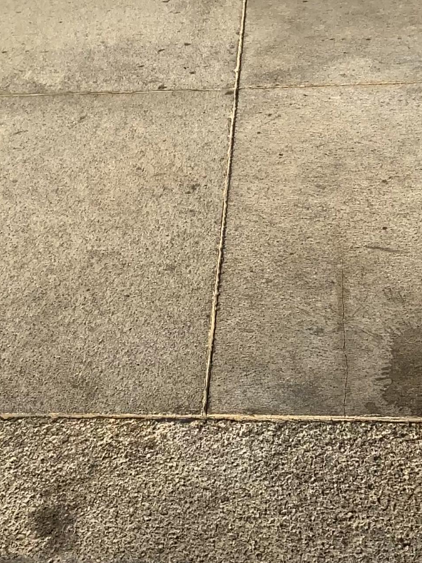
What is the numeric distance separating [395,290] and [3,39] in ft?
6.82

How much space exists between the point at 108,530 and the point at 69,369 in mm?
367

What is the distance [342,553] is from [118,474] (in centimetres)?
38

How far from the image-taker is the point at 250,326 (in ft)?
4.67

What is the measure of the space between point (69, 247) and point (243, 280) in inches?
17.5

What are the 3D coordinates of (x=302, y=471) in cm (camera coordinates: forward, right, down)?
(116, 15, 31)

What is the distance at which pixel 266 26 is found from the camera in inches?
109

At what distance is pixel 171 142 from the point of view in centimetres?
206

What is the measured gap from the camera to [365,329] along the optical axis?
54.9 inches

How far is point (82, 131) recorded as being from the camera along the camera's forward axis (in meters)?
2.14

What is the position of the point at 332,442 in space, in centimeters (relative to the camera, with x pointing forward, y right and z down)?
(119, 21, 27)

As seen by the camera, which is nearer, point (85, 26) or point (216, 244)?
point (216, 244)

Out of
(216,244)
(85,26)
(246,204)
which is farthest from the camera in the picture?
(85,26)

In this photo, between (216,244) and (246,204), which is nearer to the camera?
(216,244)

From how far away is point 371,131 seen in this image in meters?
2.03

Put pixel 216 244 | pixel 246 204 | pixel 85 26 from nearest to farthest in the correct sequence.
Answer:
pixel 216 244
pixel 246 204
pixel 85 26

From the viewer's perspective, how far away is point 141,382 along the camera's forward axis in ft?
4.35

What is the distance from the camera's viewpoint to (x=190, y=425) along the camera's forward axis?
1249 millimetres

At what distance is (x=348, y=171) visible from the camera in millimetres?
1870

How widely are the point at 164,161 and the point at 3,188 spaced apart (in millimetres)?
449

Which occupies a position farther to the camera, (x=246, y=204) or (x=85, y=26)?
(x=85, y=26)

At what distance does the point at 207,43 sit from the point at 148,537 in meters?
2.05

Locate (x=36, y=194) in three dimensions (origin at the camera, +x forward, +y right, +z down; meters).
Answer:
(1.88, -0.47, -0.23)
